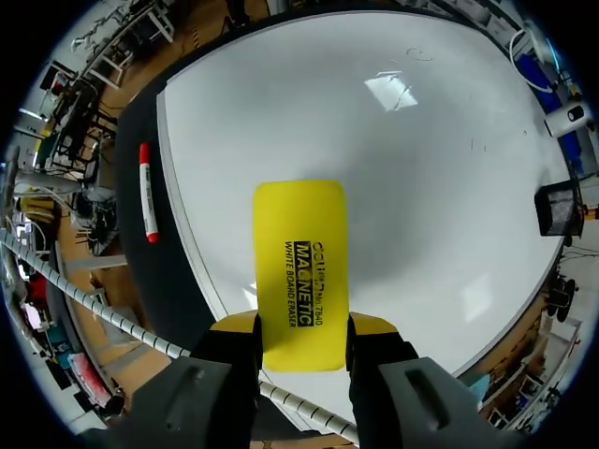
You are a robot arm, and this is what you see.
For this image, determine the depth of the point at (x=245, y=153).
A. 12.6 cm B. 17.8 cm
B
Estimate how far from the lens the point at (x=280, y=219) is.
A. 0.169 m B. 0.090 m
B
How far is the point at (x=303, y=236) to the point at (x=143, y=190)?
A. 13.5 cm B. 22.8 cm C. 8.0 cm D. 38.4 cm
B
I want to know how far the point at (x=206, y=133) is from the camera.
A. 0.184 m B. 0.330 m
A
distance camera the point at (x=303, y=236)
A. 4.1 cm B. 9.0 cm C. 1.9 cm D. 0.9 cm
B
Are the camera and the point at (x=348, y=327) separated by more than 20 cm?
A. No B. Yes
A
